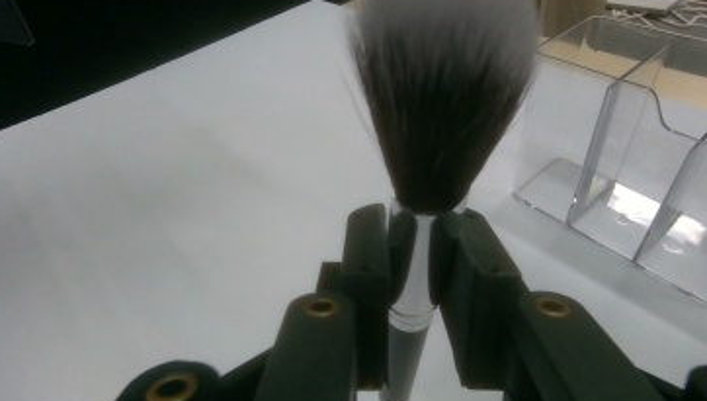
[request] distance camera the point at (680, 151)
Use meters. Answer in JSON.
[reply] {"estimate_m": 0.181}
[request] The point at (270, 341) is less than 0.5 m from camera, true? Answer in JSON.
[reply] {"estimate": true}
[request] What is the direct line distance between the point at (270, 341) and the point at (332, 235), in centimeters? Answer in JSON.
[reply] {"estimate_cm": 7.9}
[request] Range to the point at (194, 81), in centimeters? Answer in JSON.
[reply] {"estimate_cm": 47.2}
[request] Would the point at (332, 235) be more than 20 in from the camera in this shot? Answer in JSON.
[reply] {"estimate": false}
